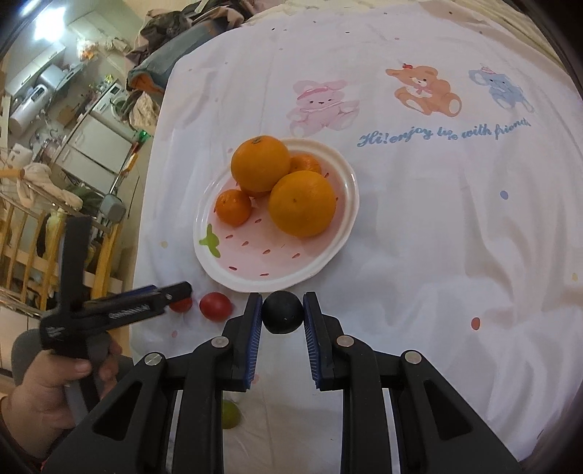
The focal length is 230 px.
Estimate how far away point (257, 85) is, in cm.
37.1
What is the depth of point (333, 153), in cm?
23.5
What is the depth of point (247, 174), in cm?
21.4
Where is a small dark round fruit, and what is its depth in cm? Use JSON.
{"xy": [281, 316], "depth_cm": 10.6}
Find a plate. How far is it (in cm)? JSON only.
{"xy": [279, 260], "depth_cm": 23.6}
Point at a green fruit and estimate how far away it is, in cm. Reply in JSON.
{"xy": [230, 415], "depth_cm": 16.3}
